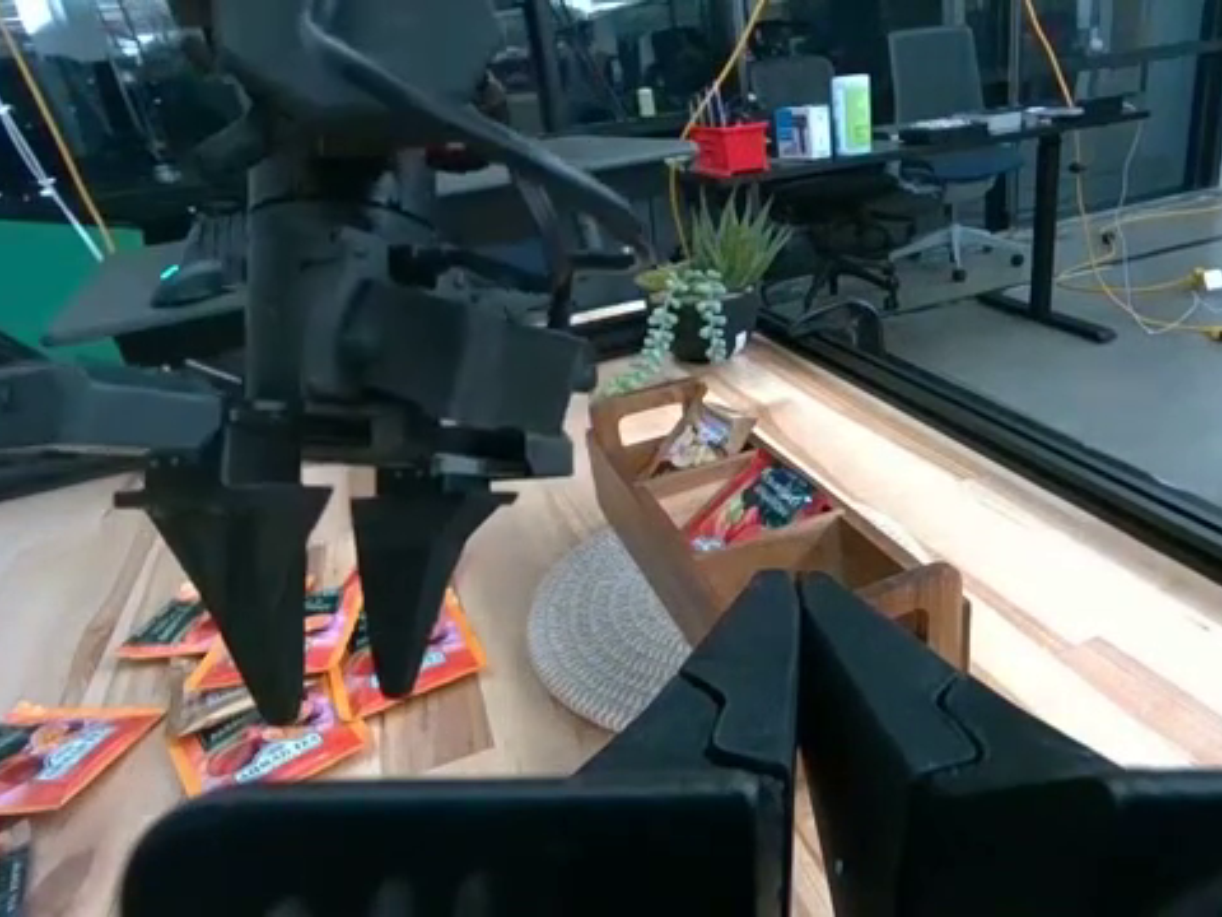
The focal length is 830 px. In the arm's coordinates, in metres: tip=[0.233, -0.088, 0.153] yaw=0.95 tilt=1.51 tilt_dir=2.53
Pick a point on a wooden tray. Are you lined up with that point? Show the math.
Wooden tray: at (762, 520)
Spot straight below the gripper: below the image
Offset right in the image ≈ -0.011 m
Offset up in the image ≈ 0.244 m
Image right, in the arm's axes = (cos(yaw), sin(yaw)) = (cos(0.95), sin(0.95)) = (0.582, 0.813)
Image up, in the arm's axes = (-sin(yaw), cos(yaw)) = (-0.813, 0.582)
Move = offset right × image right + offset up × image up = -0.011 × (0.582, 0.813) + 0.244 × (-0.813, 0.582) = (-0.205, 0.133) m
New position = tip + move = (0.233, -0.088) + (-0.205, 0.133) = (0.028, 0.045) m
Length of the move = √((-0.205)² + 0.133²) = 0.244 m
Lined up (within 0.02 m)? 0.244 ≥ 0.02, so no
